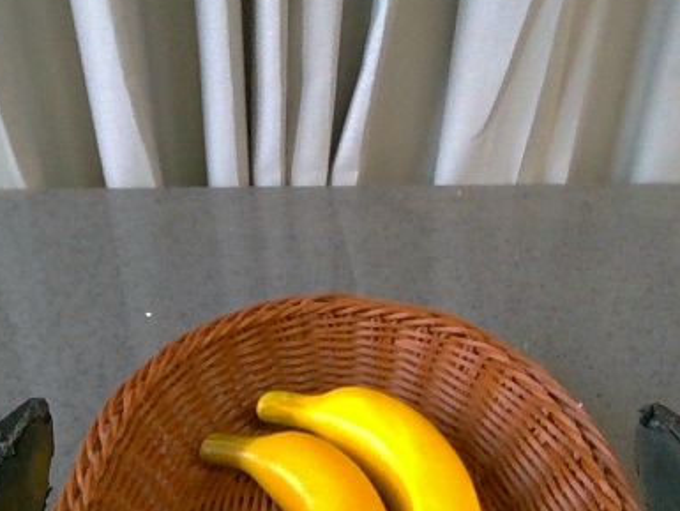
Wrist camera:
The spot at pixel [246, 53] appears at a camera distance of 61.8 centimeters.
As the crow flies, the spot at pixel [246, 53] to the spot at pixel [124, 213] is 18.0 centimeters.
Along the camera's viewing axis, the spot at pixel [387, 80] is 62.4 centimeters out.
The distance separating the spot at pixel [361, 129] and the spot at pixel [453, 319] is roughly 29.0 centimeters.
The camera is separated from the spot at pixel [453, 319] by 39.1 centimeters.
The real-world distance between the spot at pixel [66, 264] and the spot at pixel [288, 64] is approximately 25.3 centimeters.
From where the picture was taken, the spot at pixel [66, 264] is about 55.5 centimeters away.
Along the camera's viewing axis, the spot at pixel [124, 213] is 62.8 centimeters out.
